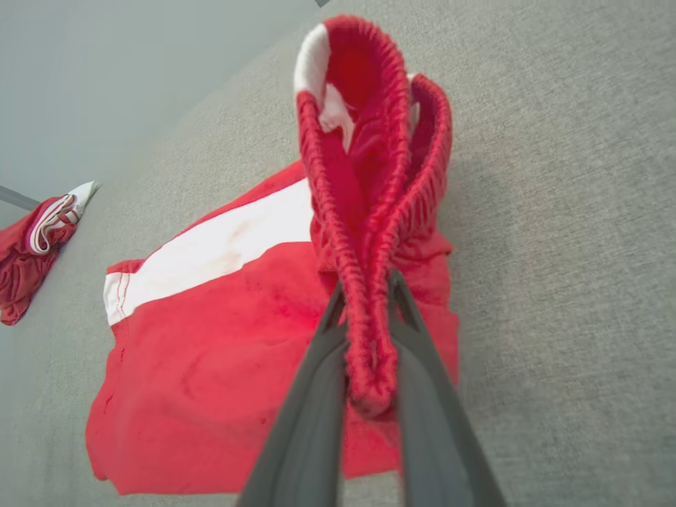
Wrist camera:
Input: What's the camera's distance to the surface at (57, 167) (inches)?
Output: 35.8 in
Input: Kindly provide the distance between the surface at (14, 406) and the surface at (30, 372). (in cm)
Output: 4.8 cm
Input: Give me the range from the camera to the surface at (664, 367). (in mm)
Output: 100 mm
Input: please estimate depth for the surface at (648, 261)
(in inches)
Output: 4.3 in
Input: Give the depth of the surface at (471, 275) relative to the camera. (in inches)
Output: 5.6 in
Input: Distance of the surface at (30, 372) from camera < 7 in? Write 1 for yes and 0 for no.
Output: 0
